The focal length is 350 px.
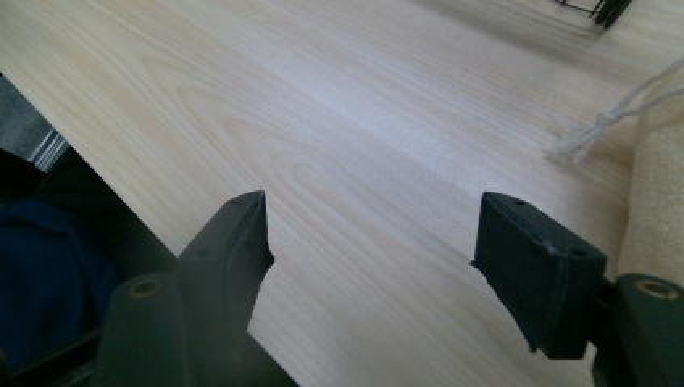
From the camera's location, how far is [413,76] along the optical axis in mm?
168

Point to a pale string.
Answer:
(602, 123)

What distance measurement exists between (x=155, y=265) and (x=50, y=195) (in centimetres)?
14.7

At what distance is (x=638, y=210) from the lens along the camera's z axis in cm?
11.8

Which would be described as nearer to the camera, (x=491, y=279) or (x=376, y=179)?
(x=491, y=279)

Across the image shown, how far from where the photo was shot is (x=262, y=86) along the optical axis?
0.629 feet

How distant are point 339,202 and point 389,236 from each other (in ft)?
0.093

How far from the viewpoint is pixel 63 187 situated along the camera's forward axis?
31.1 cm

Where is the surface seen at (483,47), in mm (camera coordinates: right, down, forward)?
(66, -68, 162)

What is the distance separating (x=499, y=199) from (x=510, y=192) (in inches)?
2.26

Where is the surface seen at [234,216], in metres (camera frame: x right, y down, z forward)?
(-0.027, 0.006, 0.087)

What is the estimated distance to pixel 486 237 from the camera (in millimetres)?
98

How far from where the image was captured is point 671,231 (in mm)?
105

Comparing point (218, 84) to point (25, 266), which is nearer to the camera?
point (218, 84)

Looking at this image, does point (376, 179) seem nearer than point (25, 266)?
Yes

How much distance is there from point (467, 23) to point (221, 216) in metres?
0.149

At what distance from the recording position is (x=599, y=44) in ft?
0.490

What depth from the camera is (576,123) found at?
0.144m
